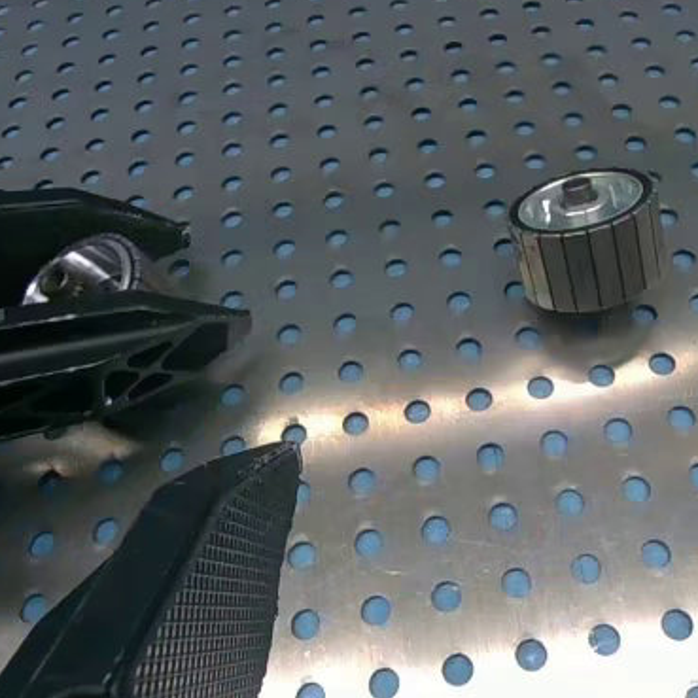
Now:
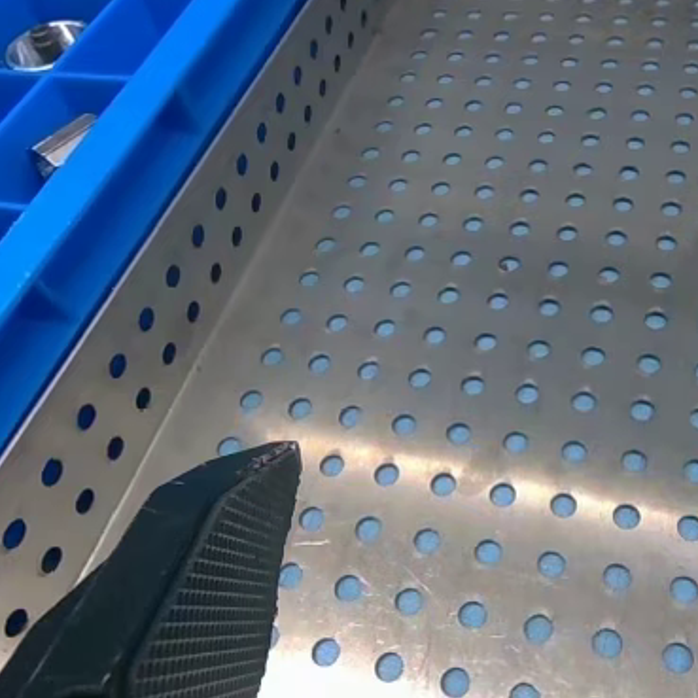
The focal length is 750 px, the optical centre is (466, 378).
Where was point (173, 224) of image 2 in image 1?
out of view
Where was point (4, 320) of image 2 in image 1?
out of view
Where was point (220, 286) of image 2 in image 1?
out of view
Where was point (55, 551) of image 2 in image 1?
out of view
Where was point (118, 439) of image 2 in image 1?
out of view
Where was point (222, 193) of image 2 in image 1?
out of view
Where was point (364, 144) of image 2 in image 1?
out of view
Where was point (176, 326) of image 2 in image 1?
out of view
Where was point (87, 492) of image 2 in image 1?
out of view
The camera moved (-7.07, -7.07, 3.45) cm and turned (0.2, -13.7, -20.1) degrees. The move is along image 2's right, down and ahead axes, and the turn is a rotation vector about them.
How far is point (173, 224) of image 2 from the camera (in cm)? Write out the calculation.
In image 1: out of view, so can't triangulate
Depth ≈ 21.4 cm
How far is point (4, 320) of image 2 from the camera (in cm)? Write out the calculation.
In image 1: out of view, so can't triangulate
Depth ≈ 16.9 cm
